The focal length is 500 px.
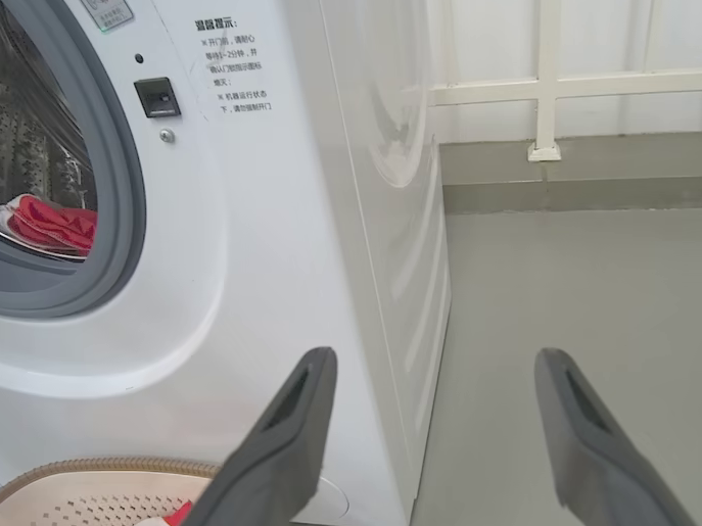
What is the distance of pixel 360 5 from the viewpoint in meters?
0.34

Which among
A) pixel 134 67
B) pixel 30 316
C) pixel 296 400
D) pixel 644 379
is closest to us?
pixel 296 400

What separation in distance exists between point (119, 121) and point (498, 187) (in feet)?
2.65

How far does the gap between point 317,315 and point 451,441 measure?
1.086 feet

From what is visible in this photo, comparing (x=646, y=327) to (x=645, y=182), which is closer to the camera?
(x=646, y=327)

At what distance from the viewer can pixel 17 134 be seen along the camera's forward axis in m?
0.62

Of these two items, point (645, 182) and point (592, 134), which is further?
point (592, 134)

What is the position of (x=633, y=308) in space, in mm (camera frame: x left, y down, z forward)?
(-427, 69, 703)

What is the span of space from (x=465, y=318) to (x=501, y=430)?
219mm

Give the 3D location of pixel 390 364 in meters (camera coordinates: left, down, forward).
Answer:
(-0.035, 0.086, 0.423)

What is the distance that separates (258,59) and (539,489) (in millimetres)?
490

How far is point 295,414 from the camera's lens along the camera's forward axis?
81mm

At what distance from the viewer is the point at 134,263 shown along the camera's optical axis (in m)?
0.39

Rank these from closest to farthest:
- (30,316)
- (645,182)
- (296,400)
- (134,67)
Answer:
1. (296,400)
2. (134,67)
3. (30,316)
4. (645,182)

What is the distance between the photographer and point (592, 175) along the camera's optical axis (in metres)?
0.96

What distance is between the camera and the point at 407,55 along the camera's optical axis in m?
0.47

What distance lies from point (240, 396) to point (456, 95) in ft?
2.70

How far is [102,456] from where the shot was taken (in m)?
0.53

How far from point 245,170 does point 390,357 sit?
0.21 metres

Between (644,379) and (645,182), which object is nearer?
(644,379)

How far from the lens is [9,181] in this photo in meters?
0.58

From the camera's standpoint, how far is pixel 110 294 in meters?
0.42

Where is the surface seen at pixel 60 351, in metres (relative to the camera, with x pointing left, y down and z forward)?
(0.253, 0.079, 0.473)
